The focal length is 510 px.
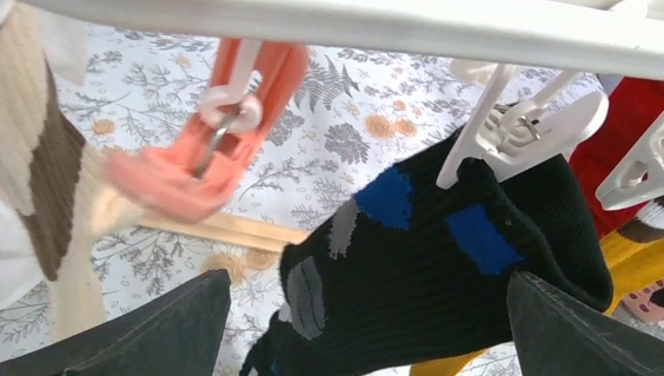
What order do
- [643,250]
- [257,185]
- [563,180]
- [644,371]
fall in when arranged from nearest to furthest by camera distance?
1. [644,371]
2. [563,180]
3. [643,250]
4. [257,185]

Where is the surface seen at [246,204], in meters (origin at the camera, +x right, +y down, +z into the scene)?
(-0.088, 0.018, 0.540)

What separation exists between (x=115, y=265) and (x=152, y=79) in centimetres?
22.8

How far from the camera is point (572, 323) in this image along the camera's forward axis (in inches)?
3.81

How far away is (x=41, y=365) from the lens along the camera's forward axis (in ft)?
0.27

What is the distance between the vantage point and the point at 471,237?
151 mm

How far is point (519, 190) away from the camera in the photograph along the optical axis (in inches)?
5.63

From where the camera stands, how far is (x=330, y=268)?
22.4 cm

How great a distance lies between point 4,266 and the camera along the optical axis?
0.44 meters

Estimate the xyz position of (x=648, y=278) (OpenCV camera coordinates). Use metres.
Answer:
(0.166, 0.047, 0.248)

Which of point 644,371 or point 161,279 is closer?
point 644,371

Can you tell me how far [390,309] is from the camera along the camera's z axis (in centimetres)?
19.4

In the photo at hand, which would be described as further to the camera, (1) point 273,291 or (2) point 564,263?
(1) point 273,291

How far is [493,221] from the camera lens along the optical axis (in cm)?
14.3

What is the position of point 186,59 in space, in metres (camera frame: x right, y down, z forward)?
(-0.170, -0.151, 0.622)

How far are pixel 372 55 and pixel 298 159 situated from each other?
0.23 m

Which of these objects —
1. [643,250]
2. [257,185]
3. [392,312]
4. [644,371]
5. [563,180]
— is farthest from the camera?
[257,185]

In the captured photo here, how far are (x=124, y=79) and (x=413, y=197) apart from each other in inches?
19.53

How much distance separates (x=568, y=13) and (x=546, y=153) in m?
0.05

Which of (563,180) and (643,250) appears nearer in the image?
(563,180)

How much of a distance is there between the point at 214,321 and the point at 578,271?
0.333 ft

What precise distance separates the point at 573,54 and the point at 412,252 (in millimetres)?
102

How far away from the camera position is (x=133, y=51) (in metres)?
0.60
